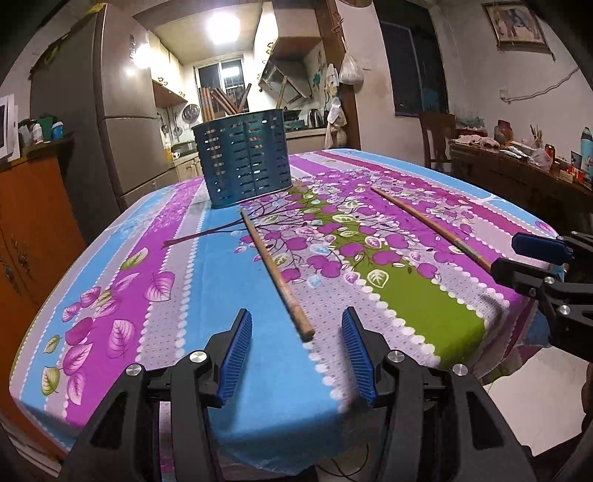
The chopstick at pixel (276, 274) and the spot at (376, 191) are 8.9in apart.
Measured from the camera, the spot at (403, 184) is 13.5in away.
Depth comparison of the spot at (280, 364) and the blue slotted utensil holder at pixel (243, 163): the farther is the blue slotted utensil holder at pixel (243, 163).
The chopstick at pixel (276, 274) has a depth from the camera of 6.9in.
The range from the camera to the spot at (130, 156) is 30.1in.
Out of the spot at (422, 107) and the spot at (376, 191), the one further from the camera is the spot at (422, 107).
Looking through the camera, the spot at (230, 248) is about 9.2in away.
